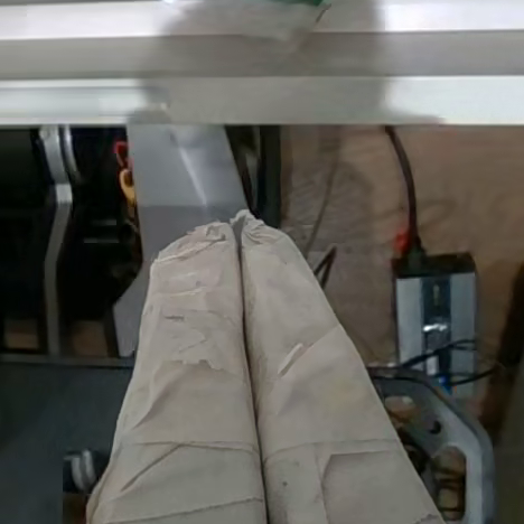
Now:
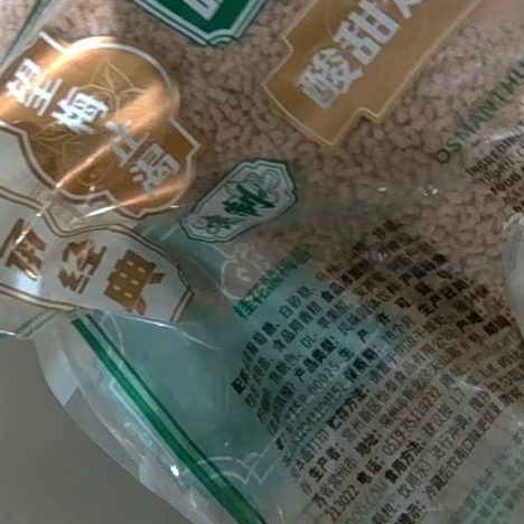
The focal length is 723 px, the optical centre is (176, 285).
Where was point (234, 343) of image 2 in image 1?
out of view
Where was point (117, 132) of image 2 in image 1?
out of view
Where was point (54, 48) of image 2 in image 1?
out of view
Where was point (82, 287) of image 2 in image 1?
out of view
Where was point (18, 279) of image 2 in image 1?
out of view
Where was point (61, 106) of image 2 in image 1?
out of view
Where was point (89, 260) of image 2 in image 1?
out of view
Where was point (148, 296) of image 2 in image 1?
out of view
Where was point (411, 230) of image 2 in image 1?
out of view
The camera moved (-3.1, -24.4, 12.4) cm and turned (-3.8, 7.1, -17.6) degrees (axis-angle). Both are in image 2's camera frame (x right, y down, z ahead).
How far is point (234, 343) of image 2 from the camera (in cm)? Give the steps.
In image 1: out of view, so can't triangulate
Estimated depth ≈ 17.7 cm
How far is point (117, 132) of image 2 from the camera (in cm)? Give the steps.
In image 1: out of view, so can't triangulate
Estimated depth ≈ 16.4 cm
